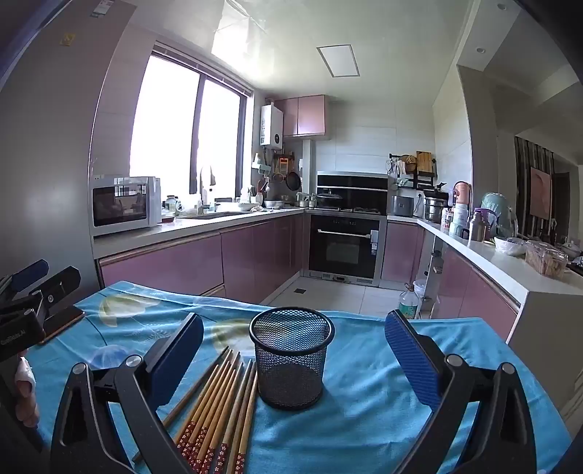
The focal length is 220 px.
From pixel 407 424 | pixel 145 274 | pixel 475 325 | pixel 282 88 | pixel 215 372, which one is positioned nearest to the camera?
pixel 407 424

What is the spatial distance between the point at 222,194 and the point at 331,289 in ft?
5.107

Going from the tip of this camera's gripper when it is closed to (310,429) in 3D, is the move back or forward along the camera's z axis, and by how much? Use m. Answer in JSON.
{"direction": "forward", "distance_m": 0.056}

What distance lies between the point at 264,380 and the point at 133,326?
295mm

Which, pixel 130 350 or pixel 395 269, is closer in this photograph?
pixel 130 350

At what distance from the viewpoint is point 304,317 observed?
0.258m

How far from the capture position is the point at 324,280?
8.386 feet

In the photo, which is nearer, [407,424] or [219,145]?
[407,424]

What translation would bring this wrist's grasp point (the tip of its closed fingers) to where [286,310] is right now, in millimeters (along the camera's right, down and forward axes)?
(-9, 32, 132)

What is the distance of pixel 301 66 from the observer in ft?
5.434

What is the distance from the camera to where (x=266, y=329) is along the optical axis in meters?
0.251

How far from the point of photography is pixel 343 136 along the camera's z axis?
261.5cm

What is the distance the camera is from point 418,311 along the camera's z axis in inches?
60.94

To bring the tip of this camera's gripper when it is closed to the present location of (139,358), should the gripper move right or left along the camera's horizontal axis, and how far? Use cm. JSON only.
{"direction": "left", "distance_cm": 5.6}

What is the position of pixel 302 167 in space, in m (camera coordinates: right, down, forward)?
(0.125, -1.146, 2.872)

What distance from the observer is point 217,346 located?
32.3 cm

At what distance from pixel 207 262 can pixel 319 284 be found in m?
1.525

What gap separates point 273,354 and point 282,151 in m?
2.981

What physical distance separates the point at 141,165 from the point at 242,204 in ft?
3.158

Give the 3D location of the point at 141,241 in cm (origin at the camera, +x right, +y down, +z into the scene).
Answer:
(-60.8, -4.3, 75.3)

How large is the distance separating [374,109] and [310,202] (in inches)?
61.03

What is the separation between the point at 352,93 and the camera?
7.175ft

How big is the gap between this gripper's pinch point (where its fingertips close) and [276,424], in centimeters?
16.4

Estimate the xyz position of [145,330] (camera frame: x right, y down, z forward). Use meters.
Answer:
(-0.265, 0.141, 0.323)

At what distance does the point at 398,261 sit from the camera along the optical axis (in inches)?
86.34

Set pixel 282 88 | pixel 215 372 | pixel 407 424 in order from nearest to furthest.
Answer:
pixel 407 424 < pixel 215 372 < pixel 282 88

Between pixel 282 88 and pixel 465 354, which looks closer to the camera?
pixel 465 354
